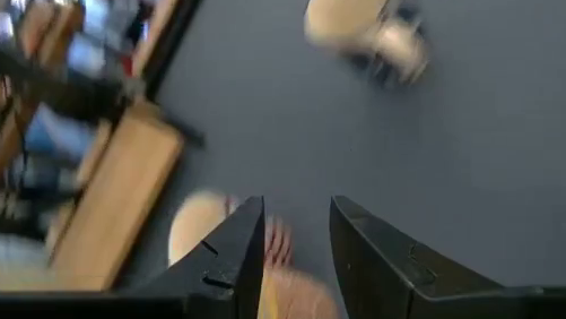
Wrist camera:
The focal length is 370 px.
The camera sees the spot at pixel 358,275 at a depth of 3.3 in.
The camera sees the spot at pixel 358,19 at a depth of 10.1 in.
The camera is separated from the spot at pixel 32,37 by 21.0 in.
The range from the camera to the spot at pixel 277,22 is 16.9 in.
Of the spot at pixel 409,37 and the spot at pixel 288,7, the one sitting further away is the spot at pixel 288,7.
